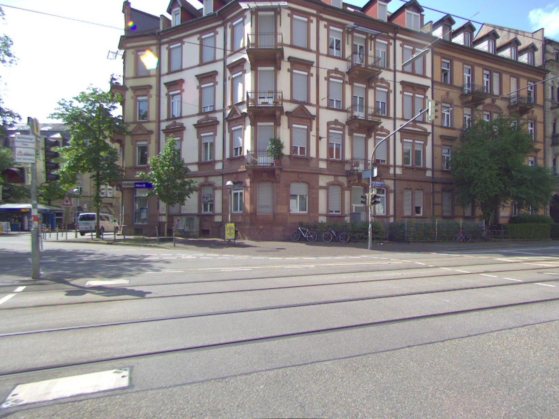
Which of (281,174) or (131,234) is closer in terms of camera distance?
(281,174)

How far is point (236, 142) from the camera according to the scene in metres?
24.1

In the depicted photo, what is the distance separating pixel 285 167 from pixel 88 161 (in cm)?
1363

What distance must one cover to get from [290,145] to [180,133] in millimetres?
9471

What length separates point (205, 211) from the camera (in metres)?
25.7

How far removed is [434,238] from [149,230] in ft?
70.7

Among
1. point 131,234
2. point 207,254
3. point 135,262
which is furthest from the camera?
point 131,234

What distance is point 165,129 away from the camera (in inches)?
1095

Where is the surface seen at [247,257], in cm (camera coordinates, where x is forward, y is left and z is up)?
(1298, 121, -172)

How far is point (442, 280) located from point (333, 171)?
55.4 ft

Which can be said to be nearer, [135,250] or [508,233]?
[135,250]

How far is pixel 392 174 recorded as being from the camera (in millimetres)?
26404

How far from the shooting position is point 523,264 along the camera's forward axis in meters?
11.2

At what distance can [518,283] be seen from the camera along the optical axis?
7.70 metres

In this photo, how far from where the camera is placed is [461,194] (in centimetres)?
2474

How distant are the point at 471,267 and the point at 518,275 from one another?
5.07 ft

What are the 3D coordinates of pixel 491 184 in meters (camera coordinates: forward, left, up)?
(22.87, -14.45, 1.66)

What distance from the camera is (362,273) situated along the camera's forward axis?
364 inches

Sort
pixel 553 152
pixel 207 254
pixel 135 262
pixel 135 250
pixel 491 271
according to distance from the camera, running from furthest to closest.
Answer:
pixel 553 152 > pixel 135 250 > pixel 207 254 > pixel 135 262 > pixel 491 271

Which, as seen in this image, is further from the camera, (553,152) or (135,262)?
(553,152)

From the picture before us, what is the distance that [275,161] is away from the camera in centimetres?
2187

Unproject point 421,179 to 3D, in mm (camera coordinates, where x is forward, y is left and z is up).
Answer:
(27461, -11502, 2289)

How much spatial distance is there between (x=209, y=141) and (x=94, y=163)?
8.10 metres
